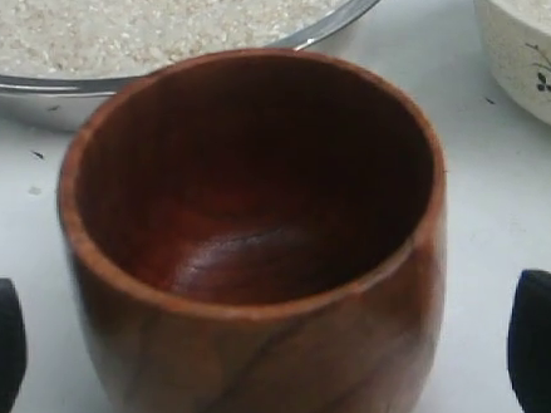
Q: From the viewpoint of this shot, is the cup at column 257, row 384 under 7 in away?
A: Yes.
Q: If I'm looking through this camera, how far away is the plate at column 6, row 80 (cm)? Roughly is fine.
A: 20 cm.
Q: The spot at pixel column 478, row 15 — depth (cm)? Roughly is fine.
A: 21 cm.
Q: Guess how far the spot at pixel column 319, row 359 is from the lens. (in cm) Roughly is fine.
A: 9 cm.
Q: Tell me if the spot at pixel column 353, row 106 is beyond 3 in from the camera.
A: Yes.
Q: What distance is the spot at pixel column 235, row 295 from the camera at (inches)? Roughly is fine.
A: 6 in.
